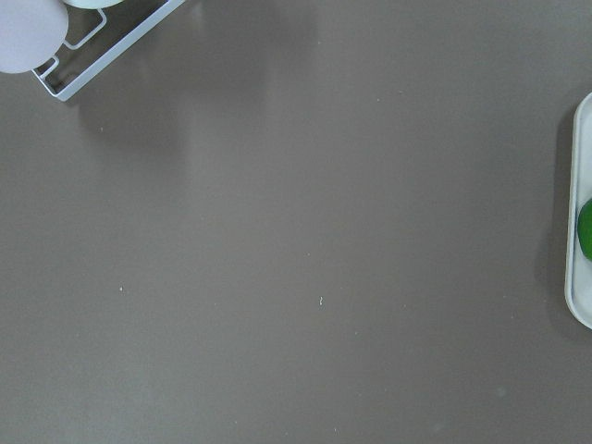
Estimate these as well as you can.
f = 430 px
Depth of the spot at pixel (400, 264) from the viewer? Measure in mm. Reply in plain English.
Somewhere near 395mm.

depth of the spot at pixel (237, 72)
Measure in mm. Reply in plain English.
Somewhere near 411mm.

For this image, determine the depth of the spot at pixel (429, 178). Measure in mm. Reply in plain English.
399mm.

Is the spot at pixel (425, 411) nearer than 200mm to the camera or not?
no

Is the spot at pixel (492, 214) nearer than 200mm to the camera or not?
no

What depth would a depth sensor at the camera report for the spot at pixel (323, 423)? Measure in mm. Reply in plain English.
The spot at pixel (323, 423) sits about 389mm away.

